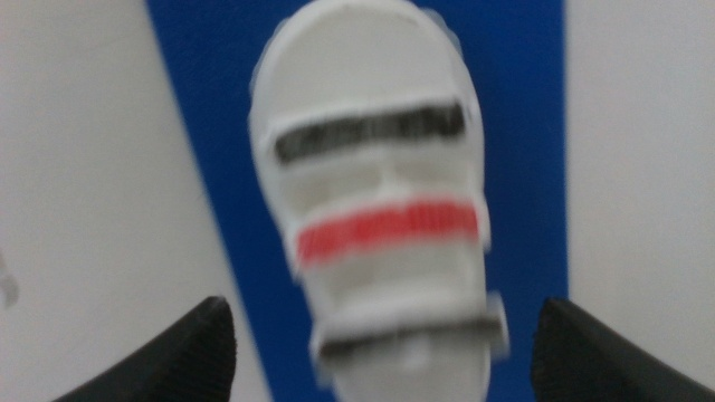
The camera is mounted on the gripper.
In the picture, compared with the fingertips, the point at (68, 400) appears lower.
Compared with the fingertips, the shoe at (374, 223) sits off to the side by 0.002 m to the left.
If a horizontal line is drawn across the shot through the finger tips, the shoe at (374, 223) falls above it.
